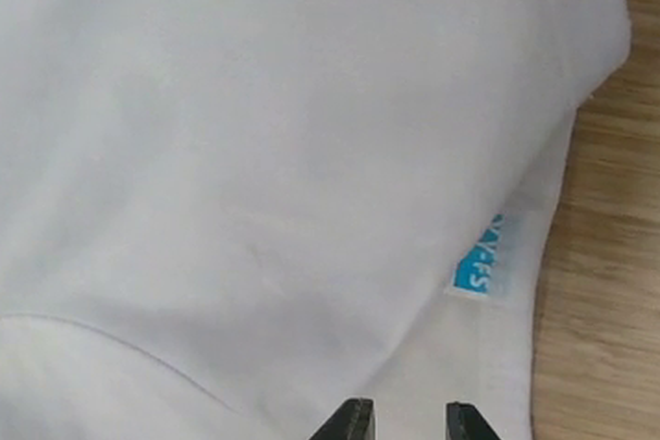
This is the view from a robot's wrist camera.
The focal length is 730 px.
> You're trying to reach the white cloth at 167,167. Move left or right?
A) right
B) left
B)
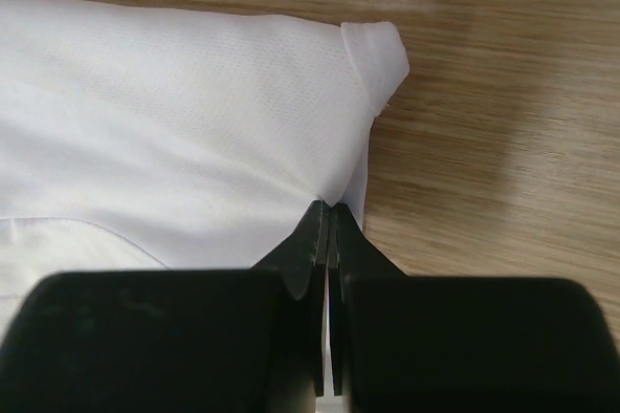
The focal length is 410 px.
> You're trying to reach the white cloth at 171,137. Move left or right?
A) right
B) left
B)
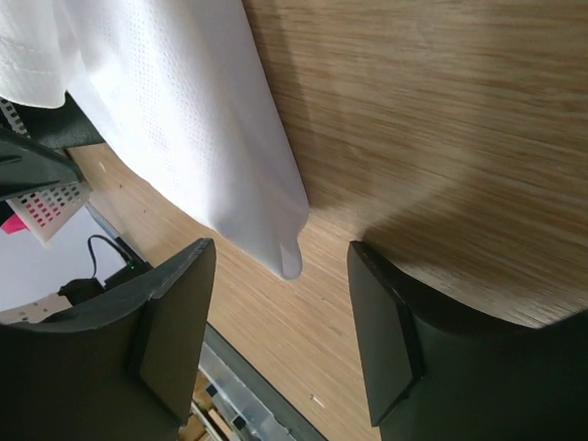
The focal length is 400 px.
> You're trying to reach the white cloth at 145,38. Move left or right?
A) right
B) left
B)
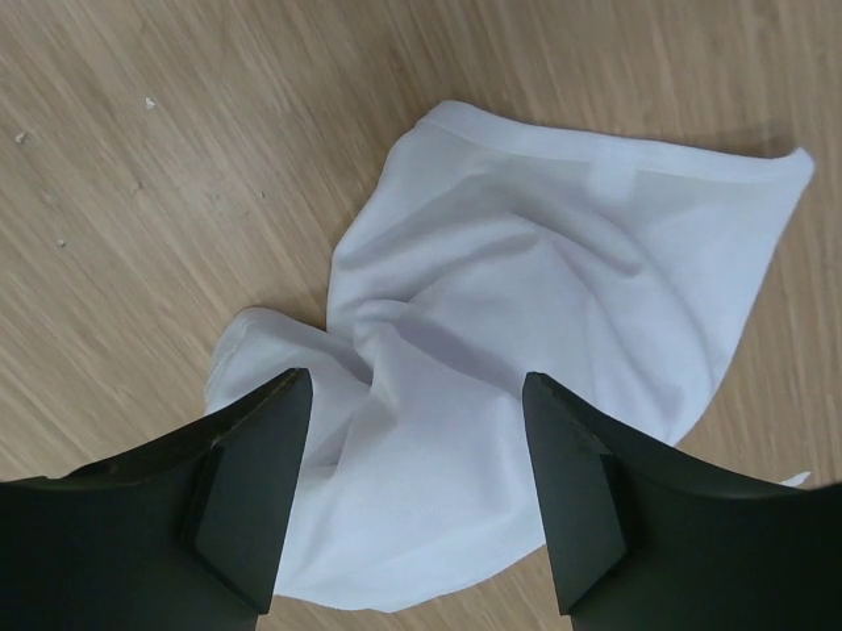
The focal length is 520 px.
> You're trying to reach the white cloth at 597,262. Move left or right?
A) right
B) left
A)
